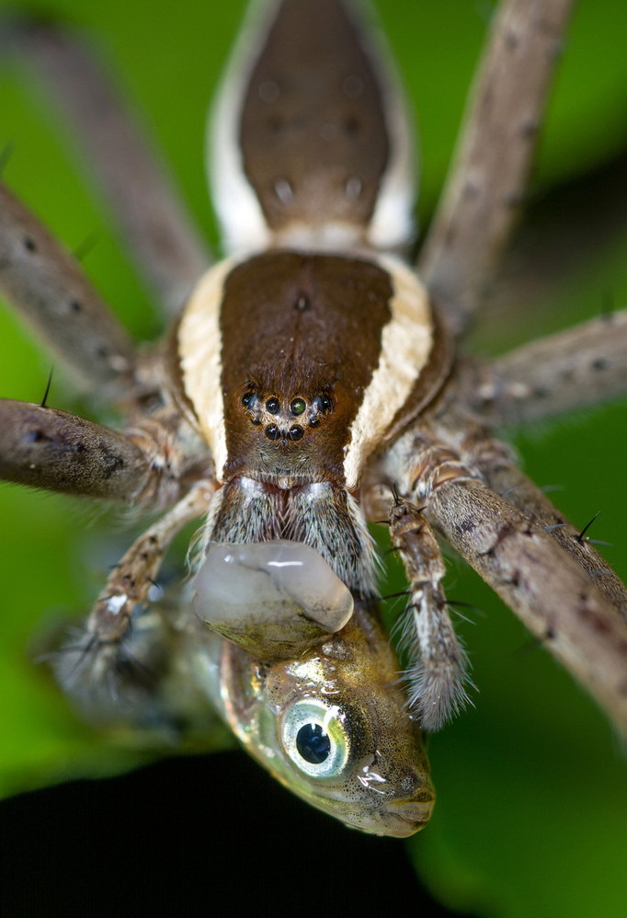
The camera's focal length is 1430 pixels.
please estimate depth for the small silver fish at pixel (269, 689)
1.6 in.

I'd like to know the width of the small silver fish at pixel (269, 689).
0.2 in.

